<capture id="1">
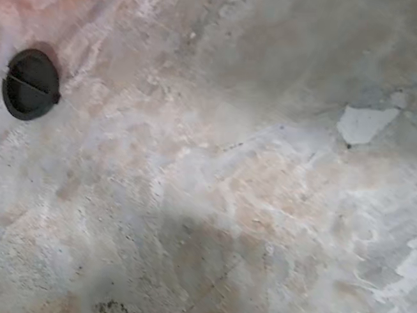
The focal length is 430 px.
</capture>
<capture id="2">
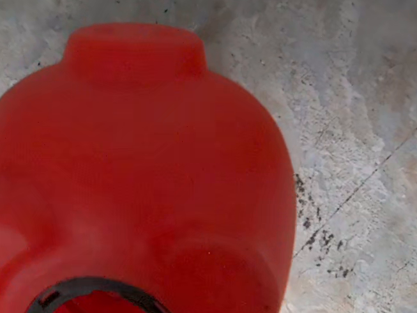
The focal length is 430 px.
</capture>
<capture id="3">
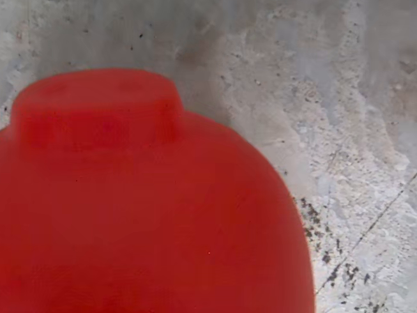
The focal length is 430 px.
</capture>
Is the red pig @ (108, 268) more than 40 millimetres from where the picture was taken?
Yes.
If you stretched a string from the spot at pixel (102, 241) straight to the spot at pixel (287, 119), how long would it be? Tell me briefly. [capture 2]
Just about 123 millimetres.
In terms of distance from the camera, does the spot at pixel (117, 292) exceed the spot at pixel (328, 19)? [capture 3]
No.
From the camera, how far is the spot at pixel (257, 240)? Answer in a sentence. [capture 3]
I'd estimate 90 millimetres.
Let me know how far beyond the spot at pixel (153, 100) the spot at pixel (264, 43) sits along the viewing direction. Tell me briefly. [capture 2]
Close to 86 millimetres.
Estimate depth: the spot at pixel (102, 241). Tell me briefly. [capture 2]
Roughly 95 millimetres.
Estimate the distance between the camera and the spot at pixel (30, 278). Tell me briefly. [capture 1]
Looks like 221 millimetres.
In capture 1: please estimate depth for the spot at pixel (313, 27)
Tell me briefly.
206 millimetres or so.
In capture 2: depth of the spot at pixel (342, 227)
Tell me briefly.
Roughly 207 millimetres from the viewpoint.
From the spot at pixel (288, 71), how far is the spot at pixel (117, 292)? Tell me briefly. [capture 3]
~116 millimetres
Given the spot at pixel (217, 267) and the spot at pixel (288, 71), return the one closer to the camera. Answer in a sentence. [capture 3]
That's the spot at pixel (217, 267).
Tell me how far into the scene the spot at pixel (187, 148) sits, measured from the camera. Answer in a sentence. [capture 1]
Its depth is about 211 millimetres.
